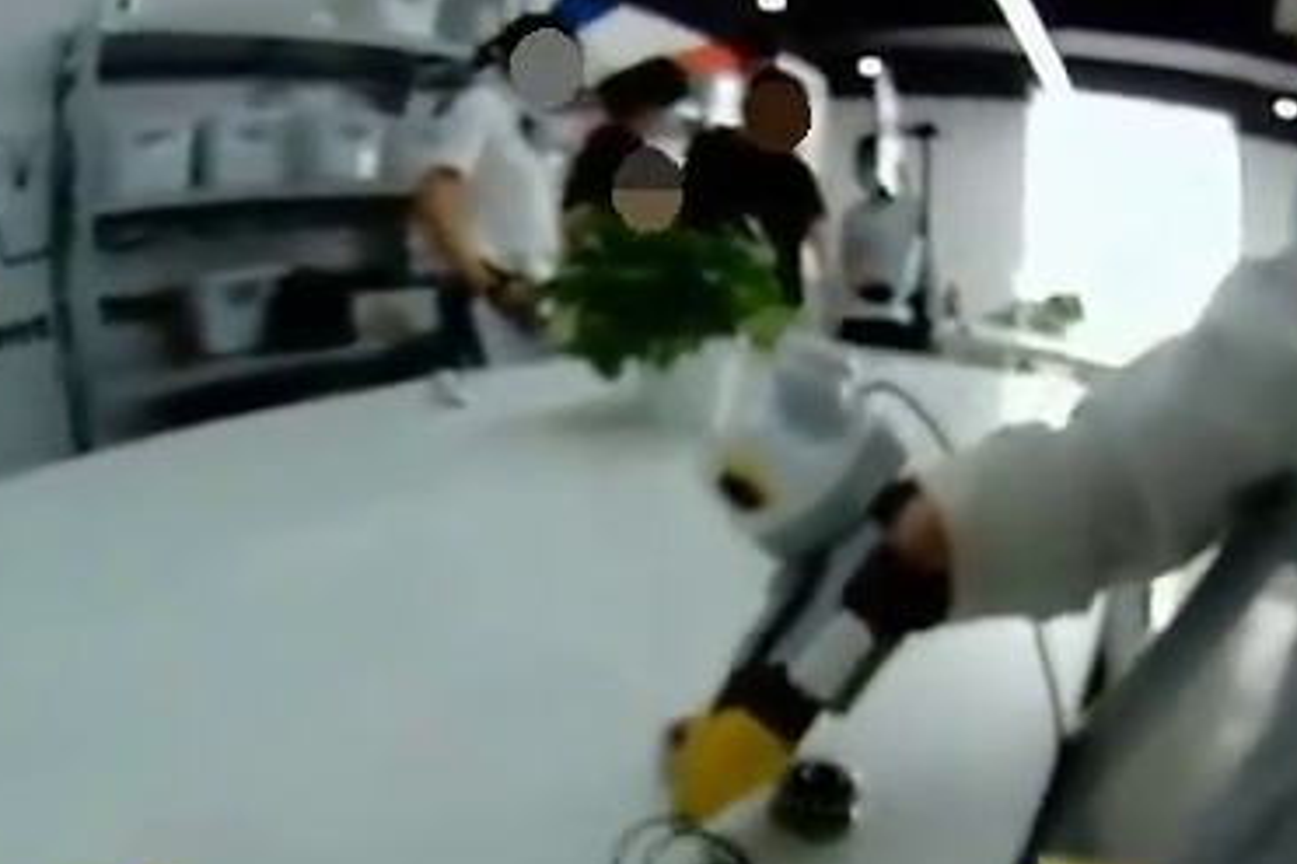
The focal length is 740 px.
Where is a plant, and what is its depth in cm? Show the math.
Position in the image: (638, 295)
Opposite edges: (550, 304), (775, 270)
Size in pixels = √((775 - 550)² + (304 - 270)²) = 228 px
True size ≈ 30.4 cm
Distance from the camera = focal length · true size / size in pixels = 740 · 30.4 / 228 = 98.7 cm
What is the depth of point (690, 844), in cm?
30.4
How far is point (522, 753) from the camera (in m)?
0.364
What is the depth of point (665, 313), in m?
0.917
